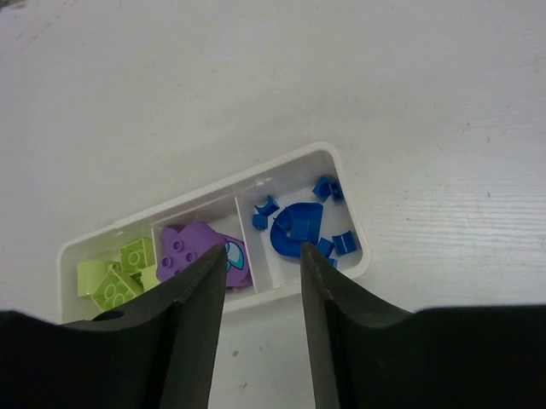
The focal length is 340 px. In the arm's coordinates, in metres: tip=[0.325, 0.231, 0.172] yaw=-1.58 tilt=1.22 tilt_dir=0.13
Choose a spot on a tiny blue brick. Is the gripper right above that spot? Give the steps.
Tiny blue brick: at (258, 219)
Where the gripper would land: (333, 281)
Error right in the image ≈ -0.055 m
Error up in the image ≈ 0.052 m
Image right, in the arm's axes = (cos(yaw), sin(yaw)) = (cos(-1.58), sin(-1.58)) = (-0.009, -1.000)
Image up, in the arm's axes = (-sin(yaw), cos(yaw)) = (1.000, -0.009)
Move = error right · image right + error up · image up = -0.055 · (-0.009, -1.000) + 0.052 · (1.000, -0.009) = (0.052, 0.055) m
New position = tip + move = (0.325, 0.231) + (0.052, 0.055) = (0.377, 0.286) m
Distance to move = √(0.052² + 0.055²) = 0.076 m
Lined up (within 0.02 m)? 0.076 ≥ 0.02, so no
